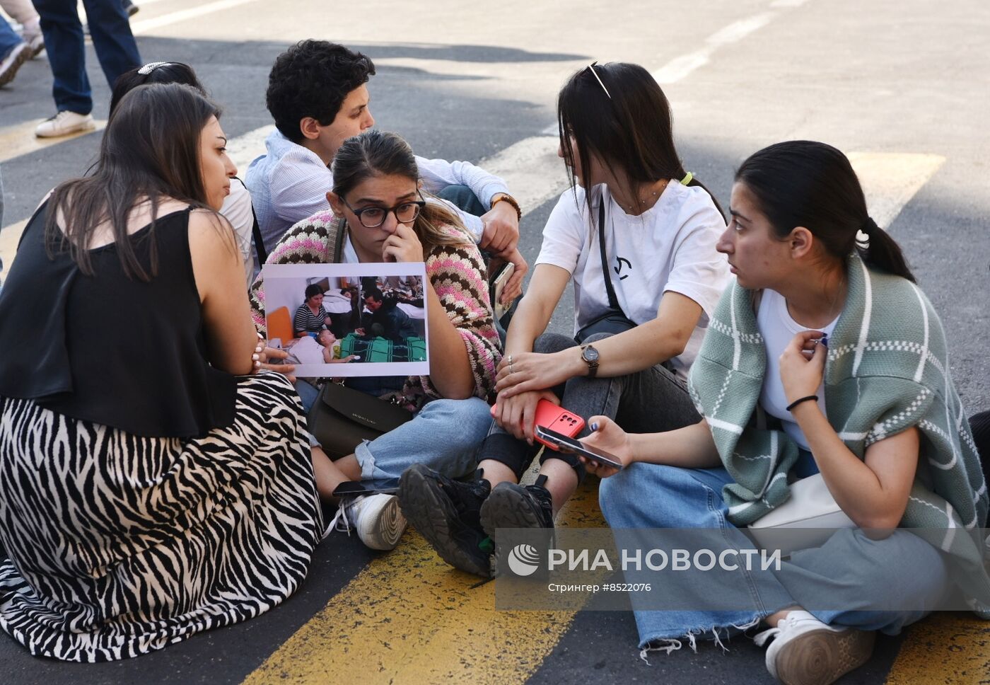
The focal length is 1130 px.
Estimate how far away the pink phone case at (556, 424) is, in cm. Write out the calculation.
Edges: (535, 407), (580, 432)
Real size ~ 14.8 cm
Size in pixels = sqrt((580 - 535)**2 + (432 - 407)**2) = 51 px
Distance from the camera = focal length * real size / size in pixels = 1130 * 14.8 / 51 = 327.9 cm
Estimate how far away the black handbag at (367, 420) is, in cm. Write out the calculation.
Edges: (325, 453), (404, 408)
Real size ~ 28.4 cm
Size in pixels = sqrt((404 - 325)**2 + (453 - 408)**2) = 91 px
Distance from the camera = focal length * real size / size in pixels = 1130 * 28.4 / 91 = 352.7 cm
